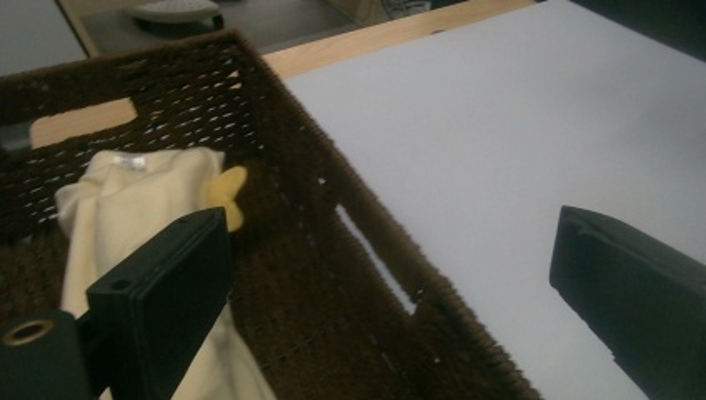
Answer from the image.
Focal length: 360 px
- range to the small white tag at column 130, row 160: 10.2 inches.
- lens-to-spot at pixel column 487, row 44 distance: 20.1 inches.
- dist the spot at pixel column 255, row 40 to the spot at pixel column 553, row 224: 66.0 inches.
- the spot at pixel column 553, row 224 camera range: 12.1 inches.
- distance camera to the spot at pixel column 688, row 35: 22.8 inches.
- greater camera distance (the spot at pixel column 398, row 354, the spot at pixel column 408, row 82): The spot at pixel column 408, row 82.
